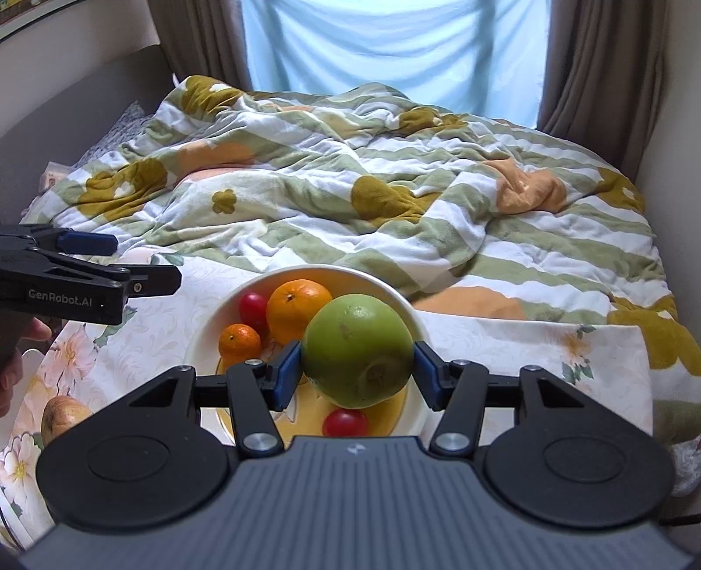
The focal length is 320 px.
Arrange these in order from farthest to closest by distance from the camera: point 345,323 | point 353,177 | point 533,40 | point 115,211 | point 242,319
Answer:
point 533,40 → point 115,211 → point 353,177 → point 242,319 → point 345,323

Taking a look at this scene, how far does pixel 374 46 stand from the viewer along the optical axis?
1.10 metres

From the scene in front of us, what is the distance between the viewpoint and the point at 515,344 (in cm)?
26.7

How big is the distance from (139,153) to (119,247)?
391 millimetres

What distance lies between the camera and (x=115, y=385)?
9.65 inches

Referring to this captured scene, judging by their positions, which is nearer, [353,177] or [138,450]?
[138,450]

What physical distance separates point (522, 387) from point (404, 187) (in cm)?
68.0

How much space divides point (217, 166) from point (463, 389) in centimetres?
87.2

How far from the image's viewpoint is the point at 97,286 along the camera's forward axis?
0.375 ft

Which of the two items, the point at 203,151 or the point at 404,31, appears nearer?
the point at 203,151

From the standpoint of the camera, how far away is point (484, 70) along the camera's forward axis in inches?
40.94

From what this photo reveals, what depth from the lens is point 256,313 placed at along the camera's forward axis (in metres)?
0.26

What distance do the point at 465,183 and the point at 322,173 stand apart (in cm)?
31.0

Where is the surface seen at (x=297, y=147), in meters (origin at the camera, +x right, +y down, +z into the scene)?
(-0.150, -0.317, 0.807)

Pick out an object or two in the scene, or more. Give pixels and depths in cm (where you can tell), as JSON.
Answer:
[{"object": "small red fruit", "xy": [344, 423], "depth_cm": 20.0}, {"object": "yellowish fruit", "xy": [65, 416]}, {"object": "white bowl", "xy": [205, 333], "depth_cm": 25.0}, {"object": "pale flowered cloth", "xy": [525, 346], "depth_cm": 26.3}, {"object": "rumpled striped blanket", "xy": [350, 175], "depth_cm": 66.9}, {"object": "large green fruit", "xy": [358, 350], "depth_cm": 11.4}]

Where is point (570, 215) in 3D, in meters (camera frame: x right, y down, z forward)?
(0.493, -0.124, 0.622)

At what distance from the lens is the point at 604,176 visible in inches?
27.89

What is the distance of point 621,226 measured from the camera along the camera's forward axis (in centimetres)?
57.8
